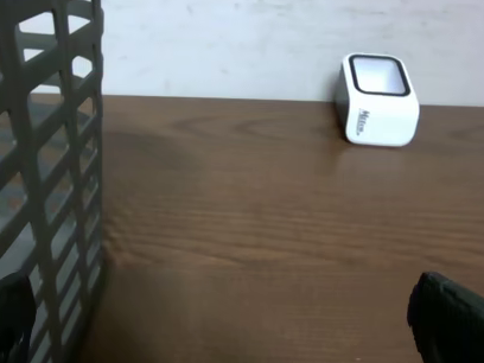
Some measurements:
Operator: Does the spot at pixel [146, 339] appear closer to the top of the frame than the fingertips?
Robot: No.
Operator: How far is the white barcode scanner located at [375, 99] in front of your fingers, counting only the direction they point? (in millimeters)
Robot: 390mm.
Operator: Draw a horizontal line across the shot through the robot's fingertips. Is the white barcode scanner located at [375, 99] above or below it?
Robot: Above.
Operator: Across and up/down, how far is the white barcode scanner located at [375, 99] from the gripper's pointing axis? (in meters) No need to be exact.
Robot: Right 0.20m, down 0.07m.
